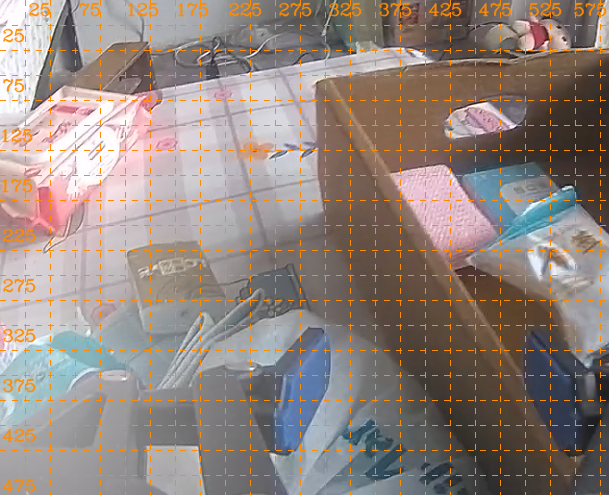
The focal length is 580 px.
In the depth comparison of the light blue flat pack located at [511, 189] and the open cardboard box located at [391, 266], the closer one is the open cardboard box.
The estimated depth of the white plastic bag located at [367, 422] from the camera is 22 cm.
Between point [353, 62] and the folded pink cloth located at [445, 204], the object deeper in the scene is point [353, 62].
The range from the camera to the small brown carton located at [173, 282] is 37 cm.
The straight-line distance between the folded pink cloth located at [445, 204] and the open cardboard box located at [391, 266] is 12 cm.
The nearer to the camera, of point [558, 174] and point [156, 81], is point [558, 174].
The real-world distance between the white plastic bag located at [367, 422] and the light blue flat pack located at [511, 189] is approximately 28 cm.
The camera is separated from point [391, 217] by 30 cm.
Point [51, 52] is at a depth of 138 cm.
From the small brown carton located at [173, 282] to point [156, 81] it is 151 cm.
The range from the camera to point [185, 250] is 40 cm.
